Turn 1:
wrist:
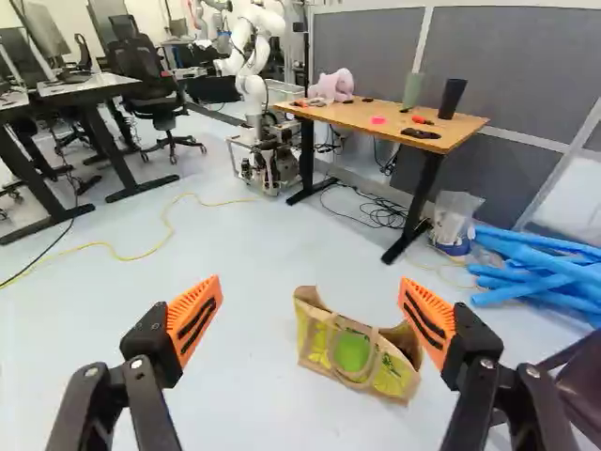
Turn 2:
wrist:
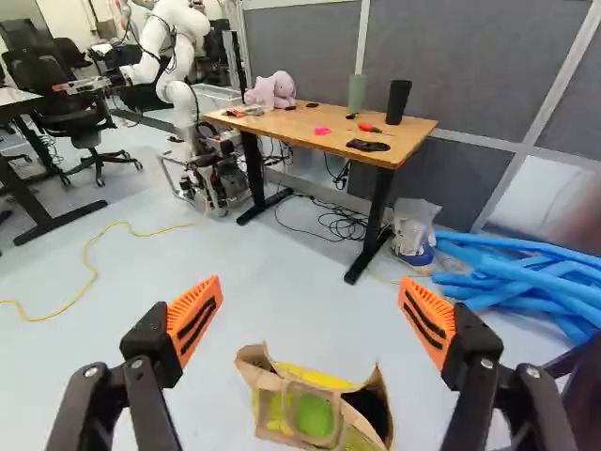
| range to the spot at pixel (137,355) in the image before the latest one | 9.7 cm. |
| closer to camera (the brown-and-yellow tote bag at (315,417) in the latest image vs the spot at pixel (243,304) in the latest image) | The brown-and-yellow tote bag at (315,417) in the latest image. |
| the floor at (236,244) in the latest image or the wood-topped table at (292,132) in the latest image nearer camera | The wood-topped table. |
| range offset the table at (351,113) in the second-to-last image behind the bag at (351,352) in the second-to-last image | 36.9 cm. |
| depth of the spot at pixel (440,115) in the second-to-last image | 114.6 cm. |
